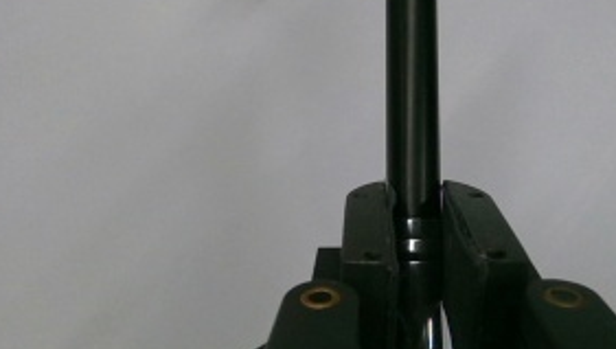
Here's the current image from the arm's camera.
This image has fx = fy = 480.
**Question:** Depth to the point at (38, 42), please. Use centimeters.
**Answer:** The camera is 24.1 cm from the point at (38, 42).

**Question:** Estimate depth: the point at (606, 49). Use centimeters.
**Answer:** About 19.7 cm.

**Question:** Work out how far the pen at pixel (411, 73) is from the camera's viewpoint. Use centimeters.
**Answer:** It's 8.8 cm away.

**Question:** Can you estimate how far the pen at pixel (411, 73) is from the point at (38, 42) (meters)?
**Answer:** About 0.214 m.

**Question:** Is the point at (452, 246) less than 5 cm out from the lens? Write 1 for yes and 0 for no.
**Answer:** 0

